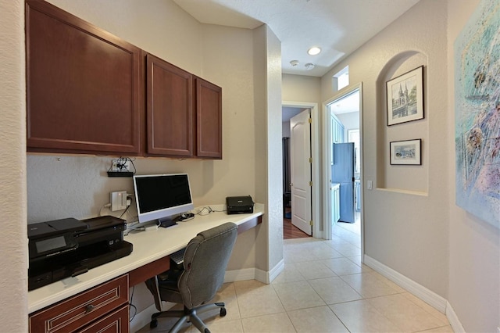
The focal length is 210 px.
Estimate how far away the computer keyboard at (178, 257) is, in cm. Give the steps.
Edge pixels: (170, 261), (185, 247)
Actual size ≈ 14.3 cm
Apparent size = √((185 - 170)² + (261 - 247)²) = 21 px
Depth = focal length × actual size / apparent size = 210 × 14.3 / 21 = 143.0 cm
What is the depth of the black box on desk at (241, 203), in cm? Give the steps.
Edge pixels: (225, 204), (254, 203)
Actual size ≈ 31.2 cm
Apparent size = √((254 - 225)² + (204 - 203)²) = 29 px
Depth = focal length × actual size / apparent size = 210 × 31.2 / 29 = 225.9 cm
